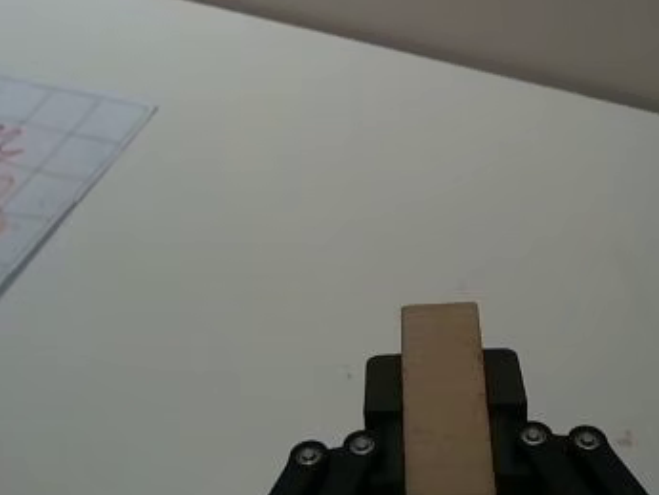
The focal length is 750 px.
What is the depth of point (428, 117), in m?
0.39
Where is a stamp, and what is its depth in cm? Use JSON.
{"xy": [444, 409], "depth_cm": 14.9}
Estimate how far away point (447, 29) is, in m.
0.47
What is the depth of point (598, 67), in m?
0.46
